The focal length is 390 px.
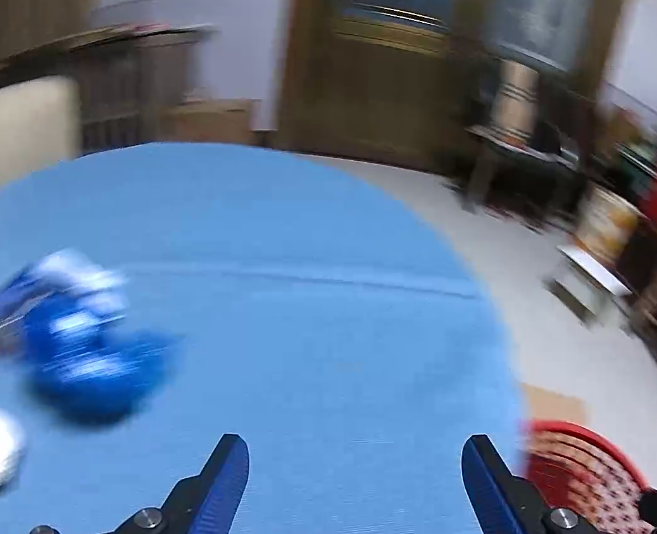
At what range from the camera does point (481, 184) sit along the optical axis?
2.101 meters

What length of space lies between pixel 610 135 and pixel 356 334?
2838 millimetres

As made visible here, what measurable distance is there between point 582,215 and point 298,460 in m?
2.431

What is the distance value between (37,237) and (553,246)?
2.399m

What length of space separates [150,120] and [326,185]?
1728mm

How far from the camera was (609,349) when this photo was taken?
1.343 meters

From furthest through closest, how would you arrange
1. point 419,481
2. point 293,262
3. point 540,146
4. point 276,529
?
point 540,146 > point 293,262 > point 419,481 > point 276,529

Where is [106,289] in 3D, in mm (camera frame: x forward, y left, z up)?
(295, 190, -11)

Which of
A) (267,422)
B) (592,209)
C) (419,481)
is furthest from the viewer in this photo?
(592,209)

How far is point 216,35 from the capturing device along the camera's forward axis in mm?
2169

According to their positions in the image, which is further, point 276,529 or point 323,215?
point 323,215

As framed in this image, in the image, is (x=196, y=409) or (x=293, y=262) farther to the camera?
(x=293, y=262)

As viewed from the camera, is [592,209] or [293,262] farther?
[592,209]

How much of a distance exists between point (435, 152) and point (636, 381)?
1983 mm

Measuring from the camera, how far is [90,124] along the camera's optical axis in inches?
71.62

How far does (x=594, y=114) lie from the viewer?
2.185 m

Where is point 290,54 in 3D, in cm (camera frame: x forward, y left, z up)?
(226.2, 26.1, 140.0)

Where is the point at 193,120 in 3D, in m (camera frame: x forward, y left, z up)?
(2.049, 0.773, 0.868)

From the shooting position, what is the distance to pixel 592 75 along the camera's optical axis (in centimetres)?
212.6

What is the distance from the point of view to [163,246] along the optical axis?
0.404m

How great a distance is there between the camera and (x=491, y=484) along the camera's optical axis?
0.263 ft

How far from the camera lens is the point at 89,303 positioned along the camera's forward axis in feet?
0.916

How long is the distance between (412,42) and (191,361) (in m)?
2.578
